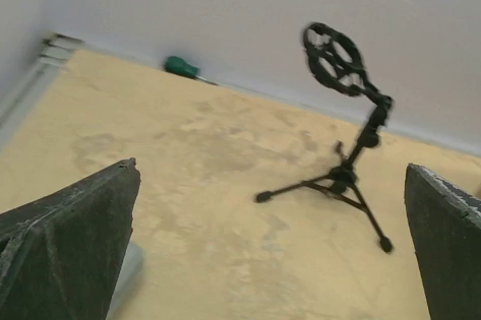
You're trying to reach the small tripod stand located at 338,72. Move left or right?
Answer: right
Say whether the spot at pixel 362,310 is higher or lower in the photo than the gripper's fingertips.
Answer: lower
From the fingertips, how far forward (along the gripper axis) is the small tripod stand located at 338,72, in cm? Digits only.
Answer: 28.3
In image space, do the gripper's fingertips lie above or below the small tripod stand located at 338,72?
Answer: below
